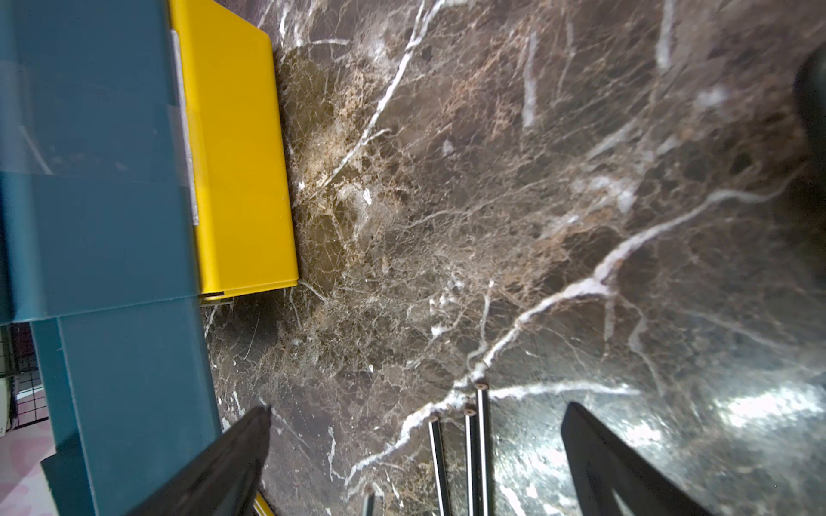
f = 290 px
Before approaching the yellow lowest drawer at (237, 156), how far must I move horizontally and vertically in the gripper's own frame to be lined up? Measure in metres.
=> left by 0.130 metres; up by 0.056 metres
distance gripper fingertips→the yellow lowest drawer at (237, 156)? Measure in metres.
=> approx. 0.213 metres
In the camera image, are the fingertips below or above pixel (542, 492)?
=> above
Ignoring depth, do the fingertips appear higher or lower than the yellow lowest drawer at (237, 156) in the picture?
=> lower
